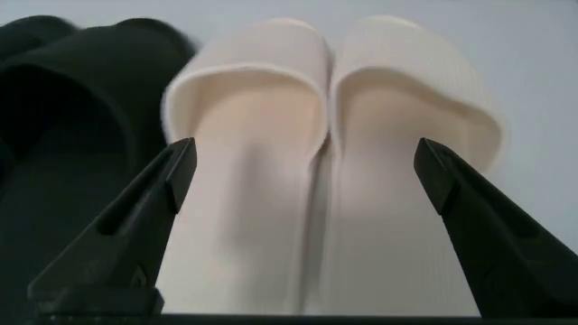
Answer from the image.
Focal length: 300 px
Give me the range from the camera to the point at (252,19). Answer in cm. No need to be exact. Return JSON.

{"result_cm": 28}

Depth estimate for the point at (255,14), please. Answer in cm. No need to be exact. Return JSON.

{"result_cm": 28}

